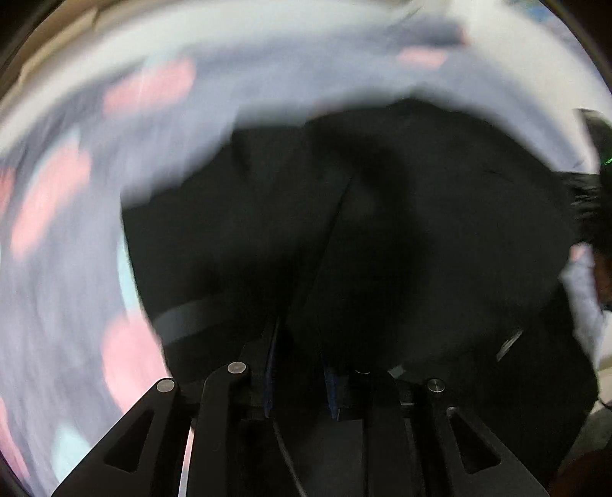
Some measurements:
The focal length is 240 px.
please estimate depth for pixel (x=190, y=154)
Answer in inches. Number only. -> 11.6
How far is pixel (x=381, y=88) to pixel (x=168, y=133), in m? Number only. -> 0.437
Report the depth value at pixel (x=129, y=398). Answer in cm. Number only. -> 16.0
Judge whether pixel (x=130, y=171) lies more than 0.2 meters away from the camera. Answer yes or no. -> yes
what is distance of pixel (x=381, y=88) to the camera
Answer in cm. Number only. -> 38.9
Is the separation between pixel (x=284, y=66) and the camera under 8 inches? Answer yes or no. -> no
